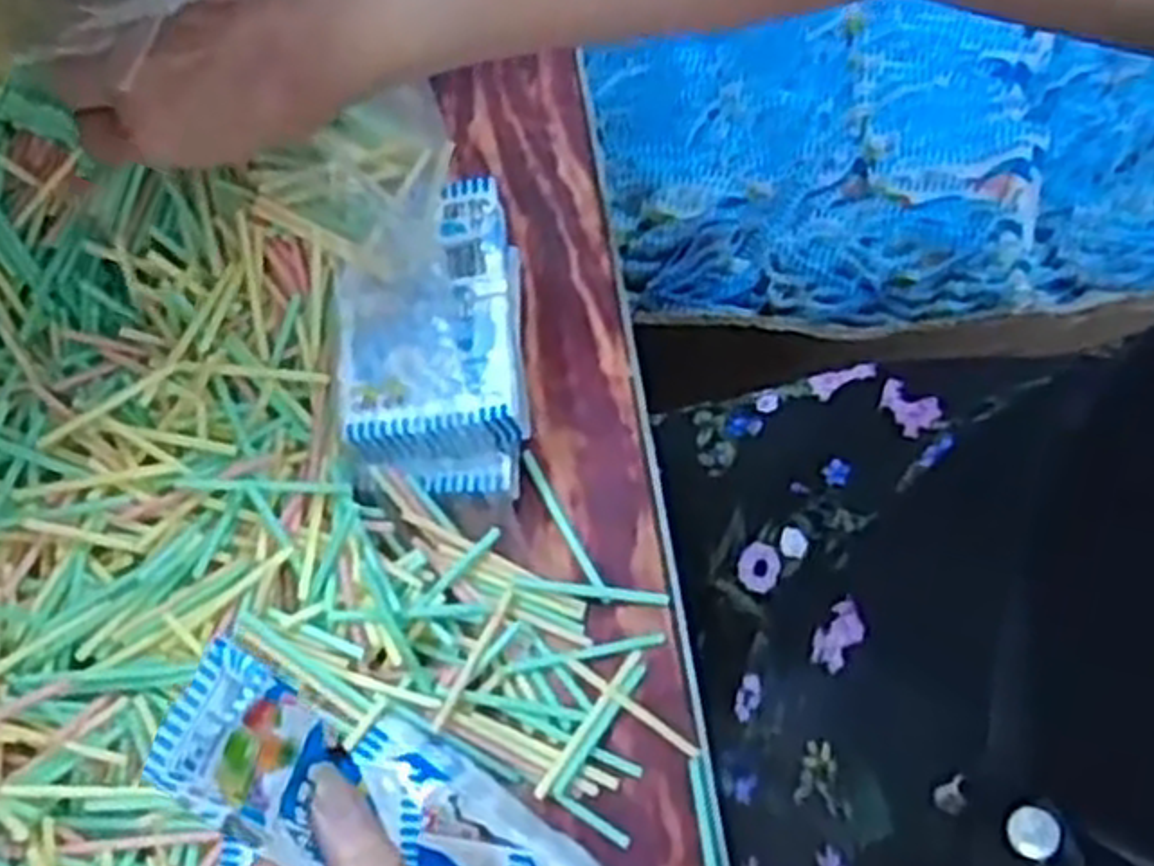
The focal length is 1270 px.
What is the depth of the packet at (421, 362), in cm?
50.3
